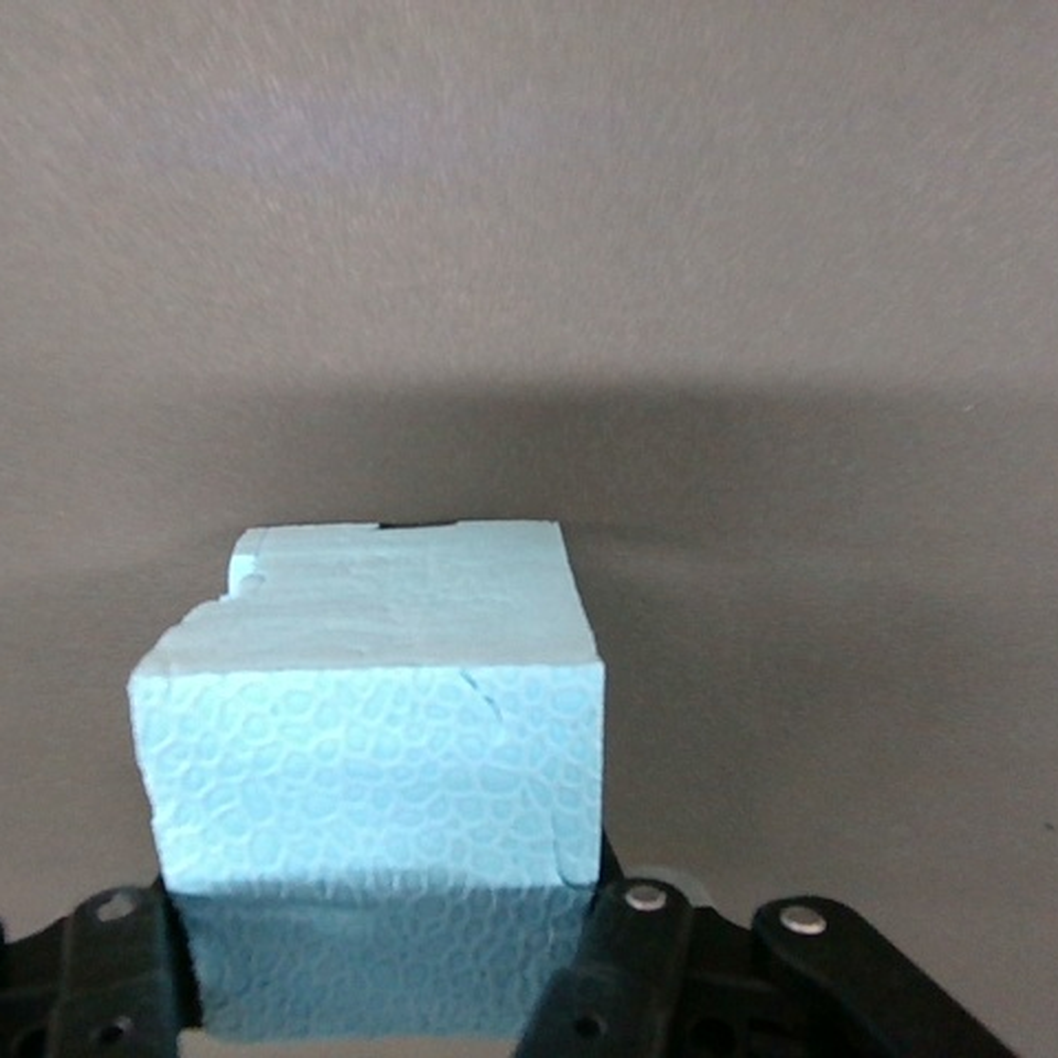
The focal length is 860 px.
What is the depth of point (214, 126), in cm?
14.5
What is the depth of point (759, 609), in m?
0.168
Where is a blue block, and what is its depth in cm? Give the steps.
Pixel: (369, 728)
Opposite edges: (145, 785), (599, 777)
Apparent size = √((599 - 145)² + (785 - 777)²) = 454 px
Actual size ≈ 5.9 cm
Depth = focal length × actual size / apparent size = 860 × 5.9 / 454 = 11.2 cm
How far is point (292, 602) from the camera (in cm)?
12.7
